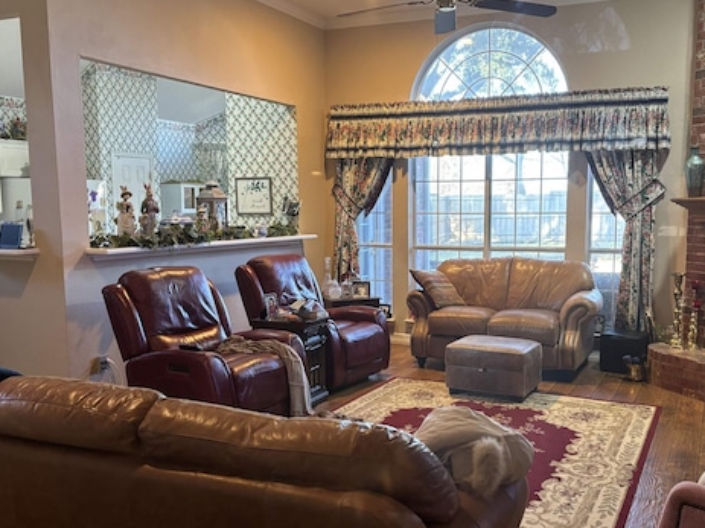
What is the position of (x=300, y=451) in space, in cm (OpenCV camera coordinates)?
(-12, 44, 163)

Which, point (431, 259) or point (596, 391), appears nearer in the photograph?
point (596, 391)

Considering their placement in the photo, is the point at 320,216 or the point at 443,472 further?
the point at 320,216

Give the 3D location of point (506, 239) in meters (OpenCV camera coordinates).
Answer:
(1.53, -0.24, 6.76)

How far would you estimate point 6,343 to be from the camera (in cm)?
488

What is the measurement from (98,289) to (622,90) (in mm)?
4553

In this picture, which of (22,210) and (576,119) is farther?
(22,210)

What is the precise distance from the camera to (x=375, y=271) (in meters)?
7.57

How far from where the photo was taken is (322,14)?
7.13 meters

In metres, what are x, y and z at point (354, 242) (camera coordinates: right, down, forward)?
(0.02, -0.22, 7.31)

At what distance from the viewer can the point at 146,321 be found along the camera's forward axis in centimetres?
446

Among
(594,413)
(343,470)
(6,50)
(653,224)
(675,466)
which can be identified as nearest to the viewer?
(343,470)

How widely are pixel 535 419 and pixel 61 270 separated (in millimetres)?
3278

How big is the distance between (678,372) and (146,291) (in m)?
3.94

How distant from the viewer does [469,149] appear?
664cm

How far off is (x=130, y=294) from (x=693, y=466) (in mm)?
3522

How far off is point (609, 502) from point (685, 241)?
329cm

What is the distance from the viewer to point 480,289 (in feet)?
20.8

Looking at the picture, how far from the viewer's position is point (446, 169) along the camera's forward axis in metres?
7.03

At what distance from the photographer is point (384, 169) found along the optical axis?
23.5 feet

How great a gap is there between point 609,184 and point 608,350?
4.89 feet

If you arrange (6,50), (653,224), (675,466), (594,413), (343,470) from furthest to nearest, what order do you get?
1. (6,50)
2. (653,224)
3. (594,413)
4. (675,466)
5. (343,470)

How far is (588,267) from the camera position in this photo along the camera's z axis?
6.06 metres
